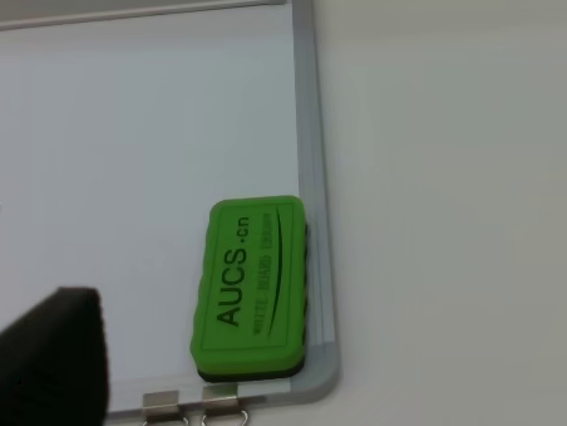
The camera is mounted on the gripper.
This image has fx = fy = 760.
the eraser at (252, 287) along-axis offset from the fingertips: 0.252 m
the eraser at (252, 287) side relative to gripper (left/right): left
